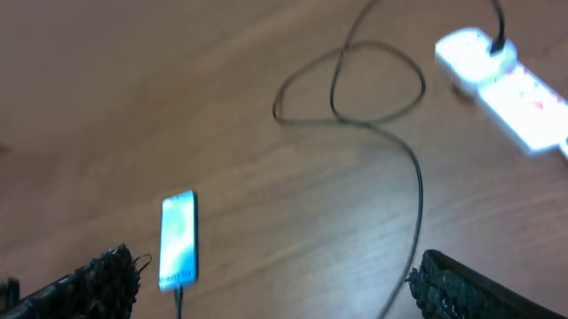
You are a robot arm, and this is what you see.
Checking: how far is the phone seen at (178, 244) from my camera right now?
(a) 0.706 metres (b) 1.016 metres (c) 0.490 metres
(c)
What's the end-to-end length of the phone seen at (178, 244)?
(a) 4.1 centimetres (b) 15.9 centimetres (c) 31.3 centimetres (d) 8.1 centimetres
(b)
